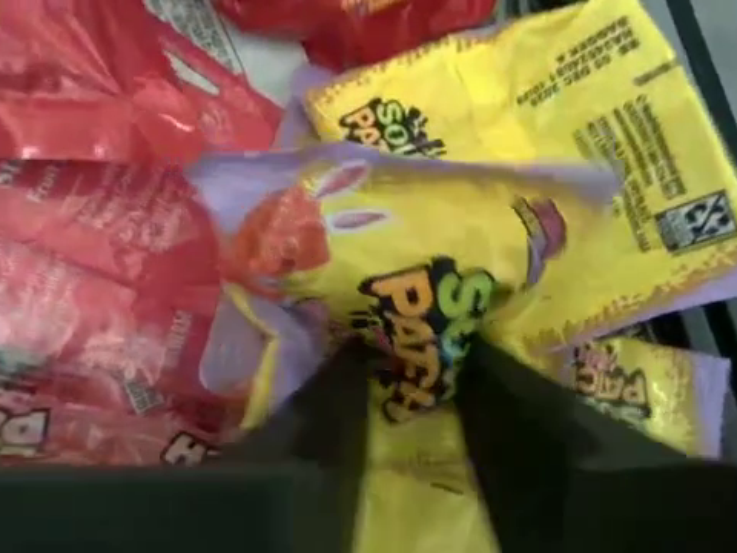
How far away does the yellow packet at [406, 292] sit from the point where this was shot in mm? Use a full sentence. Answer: Looking through the camera, the yellow packet at [406, 292] is about 84mm away.
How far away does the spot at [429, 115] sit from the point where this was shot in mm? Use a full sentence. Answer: Looking through the camera, the spot at [429, 115] is about 100mm away.
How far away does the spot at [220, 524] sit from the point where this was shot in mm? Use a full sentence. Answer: Looking through the camera, the spot at [220, 524] is about 35mm away.
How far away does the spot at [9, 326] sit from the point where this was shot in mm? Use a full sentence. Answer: Looking through the camera, the spot at [9, 326] is about 91mm away.
